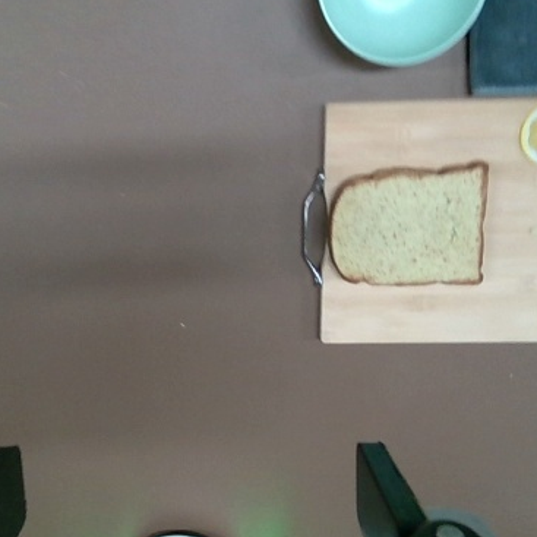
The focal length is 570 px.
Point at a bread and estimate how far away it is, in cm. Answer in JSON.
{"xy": [406, 226], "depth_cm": 51.6}
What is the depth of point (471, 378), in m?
0.585
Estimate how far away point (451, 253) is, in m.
0.527
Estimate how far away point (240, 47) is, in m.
0.501
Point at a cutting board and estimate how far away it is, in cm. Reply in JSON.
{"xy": [536, 207], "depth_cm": 52.2}
